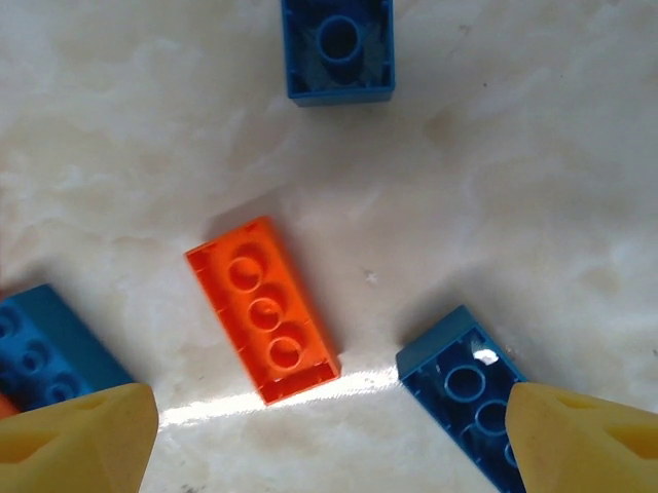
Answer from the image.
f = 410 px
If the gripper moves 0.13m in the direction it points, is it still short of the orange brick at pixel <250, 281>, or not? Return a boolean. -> false
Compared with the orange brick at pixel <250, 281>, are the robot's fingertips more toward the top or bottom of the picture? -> bottom
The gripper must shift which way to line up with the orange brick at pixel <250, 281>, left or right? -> left
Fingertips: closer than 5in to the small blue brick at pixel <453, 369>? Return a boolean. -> true
